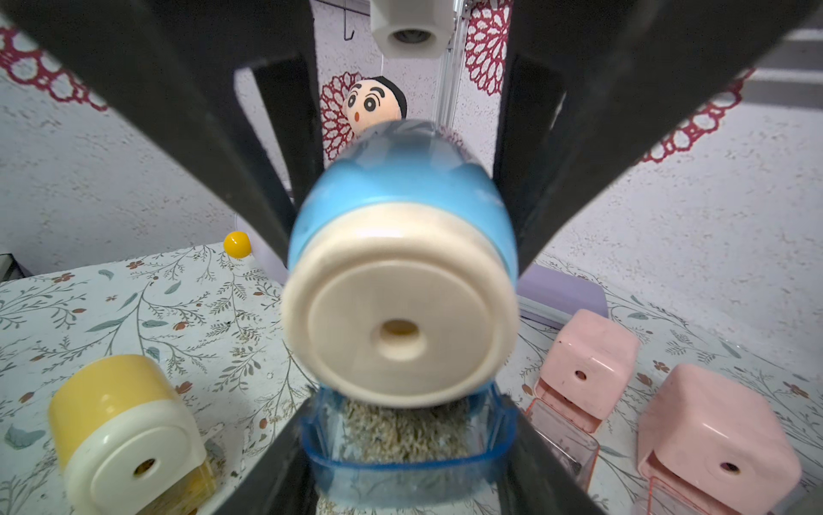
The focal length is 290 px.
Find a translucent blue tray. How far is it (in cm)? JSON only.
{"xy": [381, 481], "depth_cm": 6.8}
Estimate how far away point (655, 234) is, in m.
0.459
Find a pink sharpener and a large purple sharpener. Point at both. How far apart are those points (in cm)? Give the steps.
Pink sharpener: at (587, 369), depth ≈ 22.1 cm
Large purple sharpener: at (553, 294), depth ≈ 35.6 cm
Difference in the image plane ≈ 5.5 cm
Depth difference = 35.6 - 22.1 = 13.5 cm
Distance = √(difference in the image plane² + depth difference²) = √(5.5² + 13.5²) = 14.6 cm
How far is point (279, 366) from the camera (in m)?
0.272
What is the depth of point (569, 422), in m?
0.258
